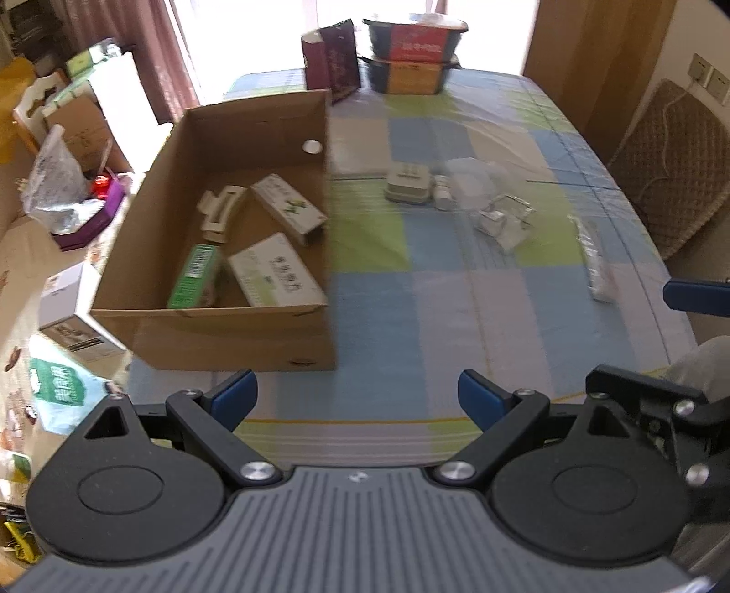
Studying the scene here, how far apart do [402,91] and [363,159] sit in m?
0.249

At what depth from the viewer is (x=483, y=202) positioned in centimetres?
45.5

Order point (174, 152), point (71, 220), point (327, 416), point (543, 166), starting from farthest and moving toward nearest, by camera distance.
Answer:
point (71, 220) → point (543, 166) → point (174, 152) → point (327, 416)

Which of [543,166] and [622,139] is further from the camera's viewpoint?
[622,139]

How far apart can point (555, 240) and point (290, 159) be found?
0.413 m

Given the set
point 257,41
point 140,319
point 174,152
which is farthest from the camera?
point 257,41

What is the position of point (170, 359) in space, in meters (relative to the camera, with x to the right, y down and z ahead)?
(-0.187, 0.067, 0.300)

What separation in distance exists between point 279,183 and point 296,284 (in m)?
0.170

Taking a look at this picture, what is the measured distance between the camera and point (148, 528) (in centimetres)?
4.0

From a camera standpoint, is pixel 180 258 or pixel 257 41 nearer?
pixel 180 258

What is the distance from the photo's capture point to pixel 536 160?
1.706ft

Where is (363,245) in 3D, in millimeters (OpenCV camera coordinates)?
(7, -57, 419)

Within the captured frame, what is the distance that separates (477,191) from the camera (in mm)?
465

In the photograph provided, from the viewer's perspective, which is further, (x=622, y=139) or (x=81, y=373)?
(x=622, y=139)

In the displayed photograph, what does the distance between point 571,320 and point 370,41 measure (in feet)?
1.959

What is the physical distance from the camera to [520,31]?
0.647 m

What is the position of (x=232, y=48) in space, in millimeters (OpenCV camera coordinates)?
(-705, -1378, 1467)

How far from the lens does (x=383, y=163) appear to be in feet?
1.654

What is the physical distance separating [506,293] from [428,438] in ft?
0.640

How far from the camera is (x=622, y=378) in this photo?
3.61 inches

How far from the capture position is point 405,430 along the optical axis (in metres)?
0.304

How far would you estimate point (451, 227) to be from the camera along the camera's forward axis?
17.14 inches

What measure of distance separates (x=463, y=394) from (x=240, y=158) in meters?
0.479
